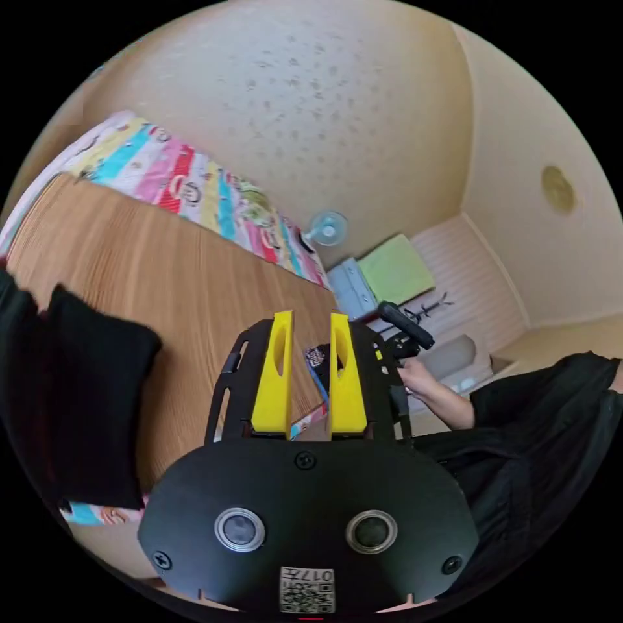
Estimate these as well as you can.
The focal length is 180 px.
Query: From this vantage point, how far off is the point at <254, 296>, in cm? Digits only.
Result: 80.8
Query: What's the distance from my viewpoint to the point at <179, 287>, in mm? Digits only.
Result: 493
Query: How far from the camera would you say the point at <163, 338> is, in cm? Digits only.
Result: 39.4
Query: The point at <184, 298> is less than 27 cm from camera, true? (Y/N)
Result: N.
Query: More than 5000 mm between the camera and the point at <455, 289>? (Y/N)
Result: N.
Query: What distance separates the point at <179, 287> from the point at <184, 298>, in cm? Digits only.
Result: 4.3
